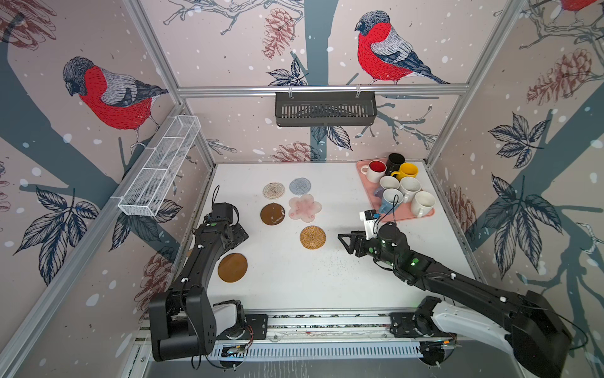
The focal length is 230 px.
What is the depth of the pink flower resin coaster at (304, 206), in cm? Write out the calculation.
Opposite edges: (288, 202), (319, 209)
Physical size: about 14.8 cm
Size in pixels = sqrt((319 - 288)^2 + (209 - 202)^2) = 32 px
Distance from the camera = focal length * physical size / size in pixels = 230 * 14.8 / 32 = 106.4 cm
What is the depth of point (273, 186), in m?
1.130
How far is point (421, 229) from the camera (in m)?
0.956
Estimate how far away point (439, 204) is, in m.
1.068
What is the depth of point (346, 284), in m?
0.843
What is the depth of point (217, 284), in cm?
85.3
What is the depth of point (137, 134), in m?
0.769
